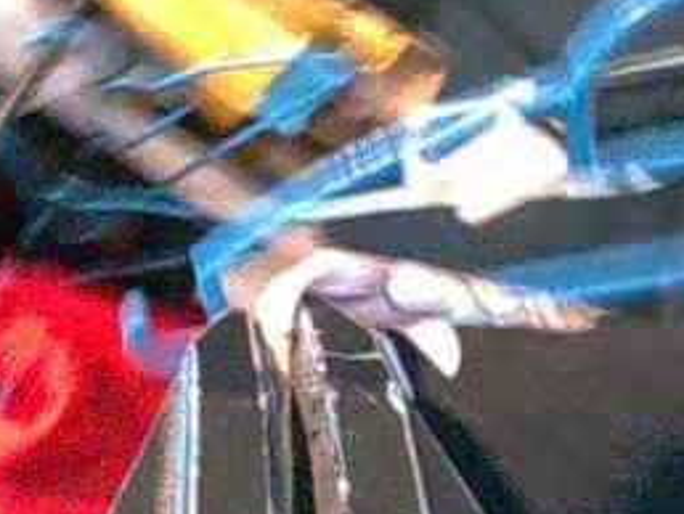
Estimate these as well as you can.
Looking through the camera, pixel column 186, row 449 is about 8.1 centimeters away.
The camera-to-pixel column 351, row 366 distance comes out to 9.2 centimeters.
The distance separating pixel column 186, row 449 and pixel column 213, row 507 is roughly 0.6 centimeters.
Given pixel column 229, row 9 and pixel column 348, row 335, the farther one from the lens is pixel column 229, row 9.
